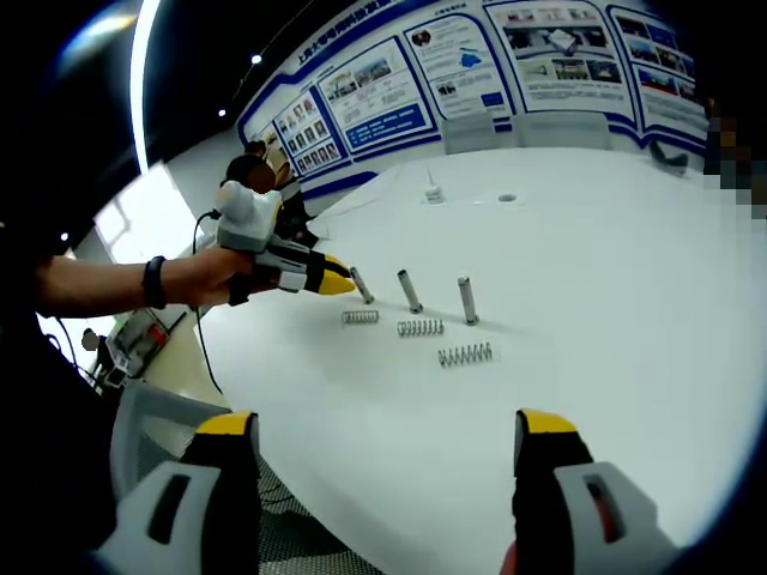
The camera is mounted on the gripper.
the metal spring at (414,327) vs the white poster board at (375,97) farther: the white poster board
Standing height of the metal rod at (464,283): 55mm
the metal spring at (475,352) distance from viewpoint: 222mm
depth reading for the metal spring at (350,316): 347mm
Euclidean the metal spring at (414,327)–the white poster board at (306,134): 3442mm
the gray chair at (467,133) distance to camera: 1595mm
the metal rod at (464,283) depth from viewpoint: 230mm
